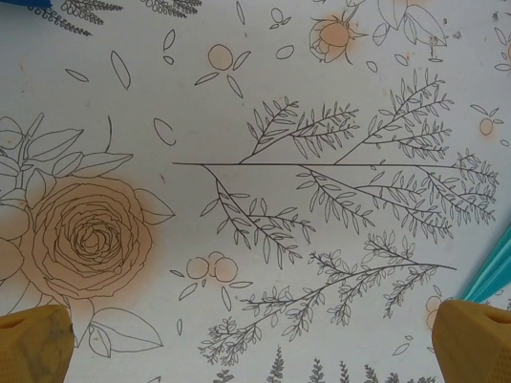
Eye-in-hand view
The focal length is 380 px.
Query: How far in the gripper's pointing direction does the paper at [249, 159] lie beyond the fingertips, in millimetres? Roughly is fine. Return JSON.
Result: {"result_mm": 61}
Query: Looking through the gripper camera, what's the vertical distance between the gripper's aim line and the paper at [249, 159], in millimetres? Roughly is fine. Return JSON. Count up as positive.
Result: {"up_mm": 19}
